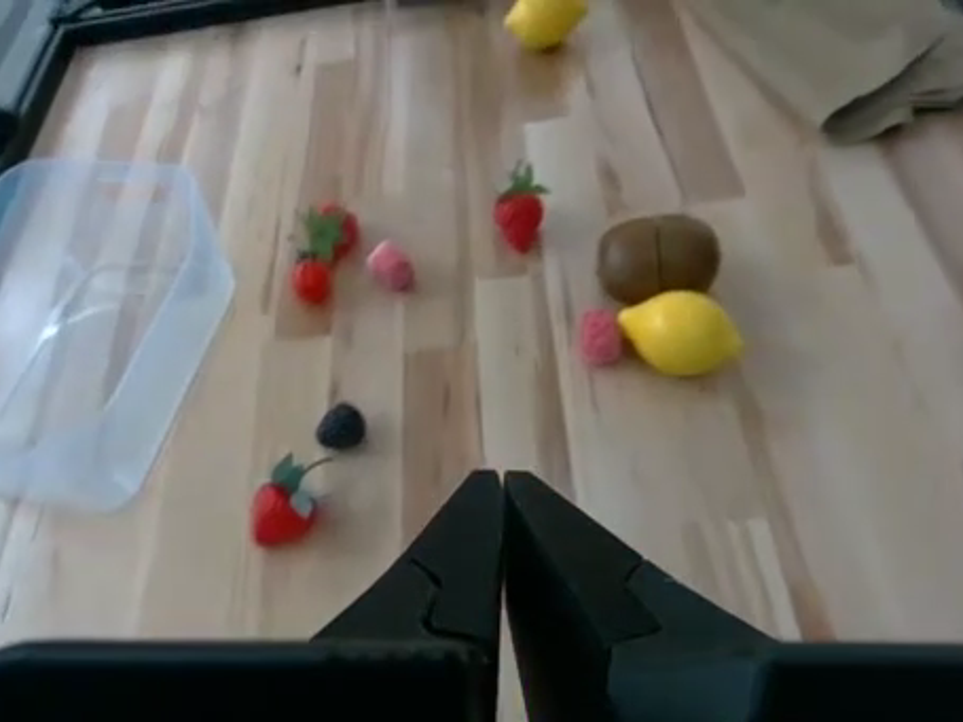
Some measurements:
### How long is the kiwi physically?
6.2 cm

